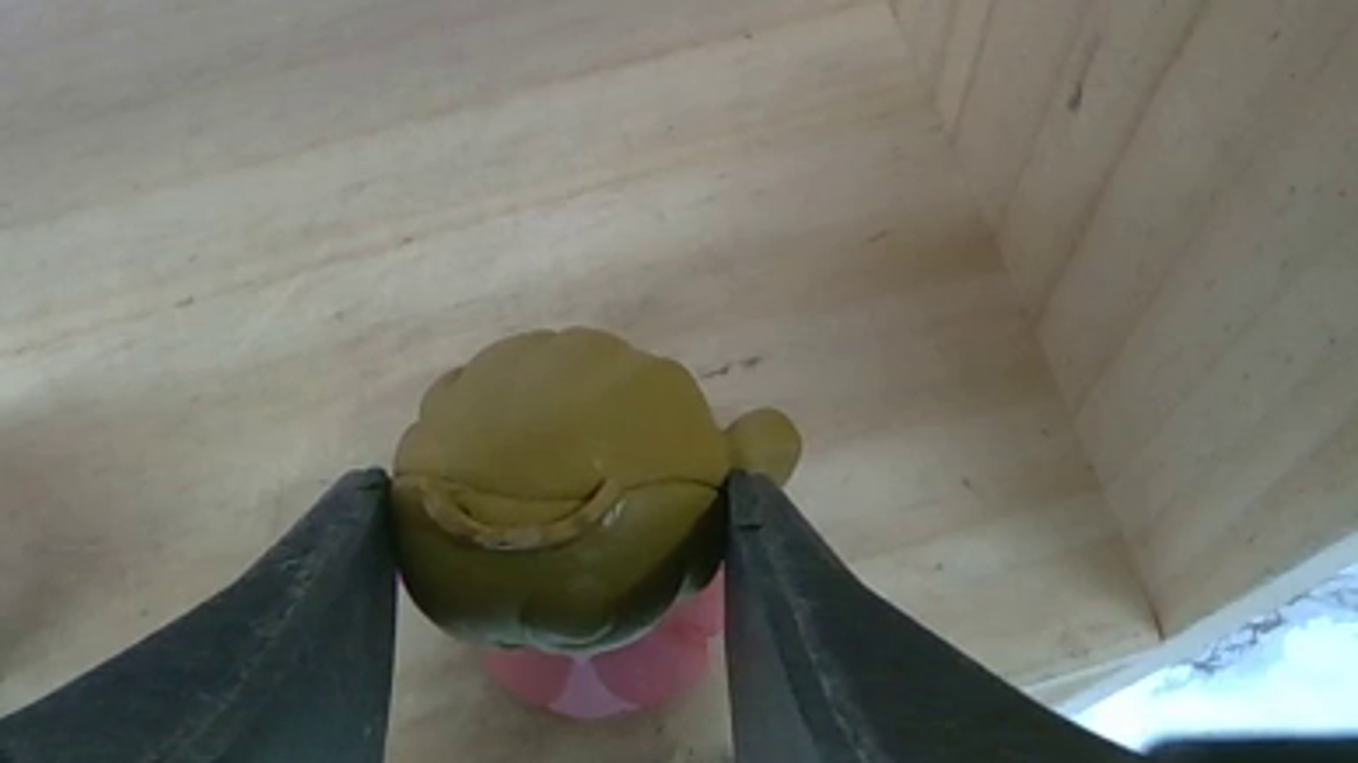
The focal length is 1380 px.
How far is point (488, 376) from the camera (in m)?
0.134
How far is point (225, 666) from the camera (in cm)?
9.4
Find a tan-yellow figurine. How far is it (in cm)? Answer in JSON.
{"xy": [558, 477], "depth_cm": 12.6}
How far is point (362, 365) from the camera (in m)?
0.192
